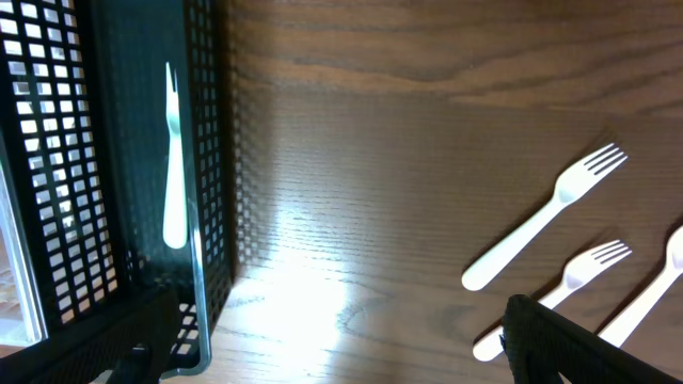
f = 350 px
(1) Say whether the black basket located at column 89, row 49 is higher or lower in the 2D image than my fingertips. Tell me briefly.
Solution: In the 2D image, the black basket located at column 89, row 49 appears higher than the fingertips.
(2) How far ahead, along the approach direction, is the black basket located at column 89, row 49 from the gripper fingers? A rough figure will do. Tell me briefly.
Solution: Close to 9 inches.
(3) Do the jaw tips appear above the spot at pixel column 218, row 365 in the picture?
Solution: Yes.
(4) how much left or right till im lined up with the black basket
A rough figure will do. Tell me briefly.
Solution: 8 inches to the left, more or less.
